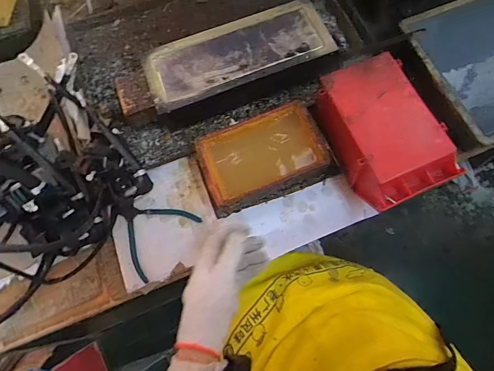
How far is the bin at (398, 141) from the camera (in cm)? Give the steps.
Edges: (351, 64), (417, 195)
Physical span: about 24.7 cm
Span in the image = sqrt((417 - 351)^2 + (195 - 64)^2) = 147 px
Focal length: about 350 px
Distance from the camera = focal length * physical span / span in the image = 350 * 24.7 / 147 = 58.8 cm
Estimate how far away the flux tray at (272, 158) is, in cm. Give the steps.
Edges: (204, 181), (323, 135)
Physical span: about 22.4 cm
Span in the image = sqrt((323 - 204)^2 + (181 - 135)^2) = 128 px
Distance from the camera = focal length * physical span / span in the image = 350 * 22.4 / 128 = 61.2 cm
